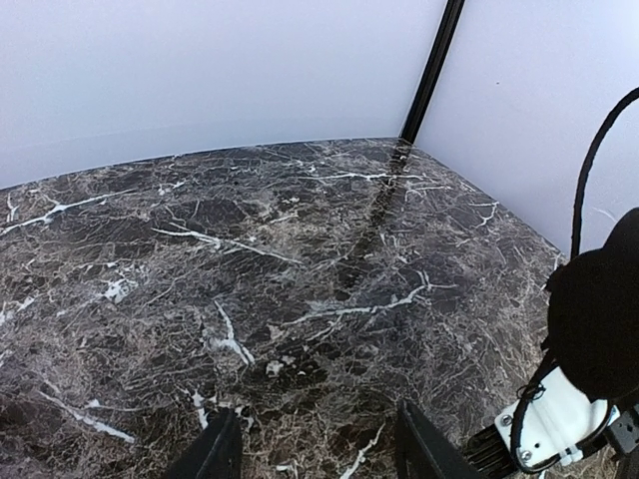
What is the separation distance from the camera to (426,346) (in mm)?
312

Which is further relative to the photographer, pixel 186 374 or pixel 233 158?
pixel 233 158

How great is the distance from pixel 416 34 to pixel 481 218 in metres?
0.46

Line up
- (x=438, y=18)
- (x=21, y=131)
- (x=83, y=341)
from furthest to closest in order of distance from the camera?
(x=438, y=18)
(x=21, y=131)
(x=83, y=341)

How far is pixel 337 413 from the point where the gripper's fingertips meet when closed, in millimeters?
168

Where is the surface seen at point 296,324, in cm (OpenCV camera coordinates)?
(-1.4, 7.5, 30.0)

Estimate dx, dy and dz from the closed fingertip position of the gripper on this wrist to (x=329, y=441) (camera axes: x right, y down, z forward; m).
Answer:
(0.011, 0.092, 0.128)

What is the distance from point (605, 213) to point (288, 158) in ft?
2.13

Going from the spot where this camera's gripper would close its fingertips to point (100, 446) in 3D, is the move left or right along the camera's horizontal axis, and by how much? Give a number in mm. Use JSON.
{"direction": "left", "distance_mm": 145}

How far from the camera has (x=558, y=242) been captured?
24.40 inches

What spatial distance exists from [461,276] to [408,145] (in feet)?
1.53

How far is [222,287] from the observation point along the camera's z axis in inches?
12.35

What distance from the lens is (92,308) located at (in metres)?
0.25

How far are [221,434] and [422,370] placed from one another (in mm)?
259

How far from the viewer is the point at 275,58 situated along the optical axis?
0.53 metres

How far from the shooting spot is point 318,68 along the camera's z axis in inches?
23.22

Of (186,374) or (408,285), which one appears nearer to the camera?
(186,374)

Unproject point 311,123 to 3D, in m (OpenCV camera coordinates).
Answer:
(-0.001, -0.238, 0.666)

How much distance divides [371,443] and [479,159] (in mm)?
727

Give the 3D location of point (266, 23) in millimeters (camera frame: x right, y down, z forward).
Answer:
(-73, -350, 473)

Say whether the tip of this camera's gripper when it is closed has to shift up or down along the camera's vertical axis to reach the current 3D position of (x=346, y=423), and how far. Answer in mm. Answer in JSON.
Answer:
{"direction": "down", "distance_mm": 85}

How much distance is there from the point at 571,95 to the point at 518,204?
0.918ft

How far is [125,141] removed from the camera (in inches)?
17.91

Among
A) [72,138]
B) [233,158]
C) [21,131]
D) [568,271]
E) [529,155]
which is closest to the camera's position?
[568,271]

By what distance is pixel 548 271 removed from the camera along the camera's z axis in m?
0.48

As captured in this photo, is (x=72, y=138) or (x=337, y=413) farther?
(x=72, y=138)

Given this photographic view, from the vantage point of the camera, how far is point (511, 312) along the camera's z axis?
14.93 inches
